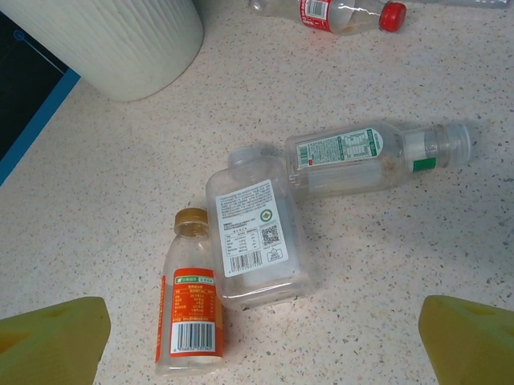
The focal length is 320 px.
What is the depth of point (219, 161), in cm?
40.5
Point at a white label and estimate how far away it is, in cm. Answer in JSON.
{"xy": [249, 220], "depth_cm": 29.7}
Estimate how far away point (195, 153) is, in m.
0.426
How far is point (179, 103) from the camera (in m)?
0.481
